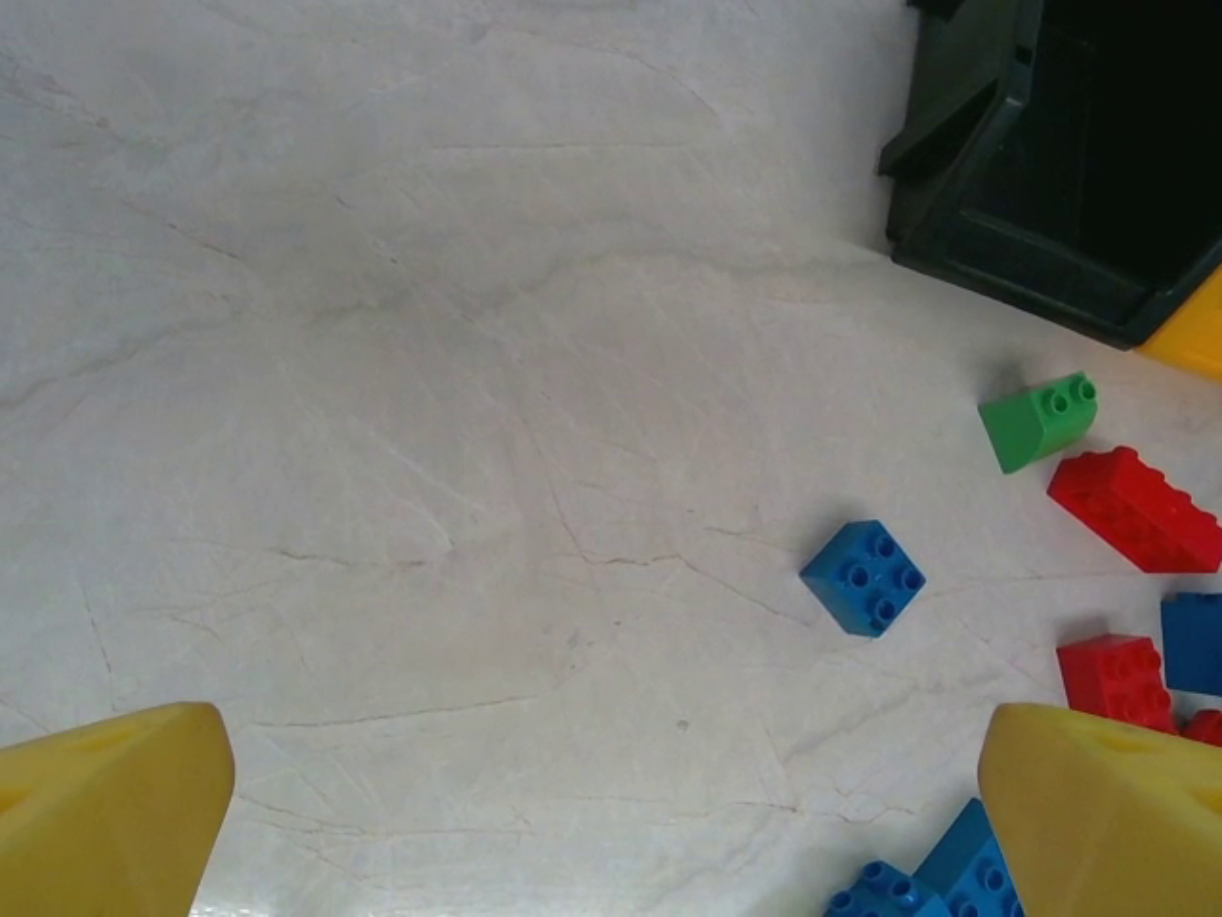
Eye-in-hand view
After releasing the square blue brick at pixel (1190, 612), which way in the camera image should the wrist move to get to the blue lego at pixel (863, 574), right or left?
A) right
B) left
B
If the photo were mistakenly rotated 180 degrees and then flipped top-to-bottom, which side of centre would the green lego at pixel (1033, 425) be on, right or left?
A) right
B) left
B
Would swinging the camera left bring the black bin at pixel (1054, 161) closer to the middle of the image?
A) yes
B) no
B
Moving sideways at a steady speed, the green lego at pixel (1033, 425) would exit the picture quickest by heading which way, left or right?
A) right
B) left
A
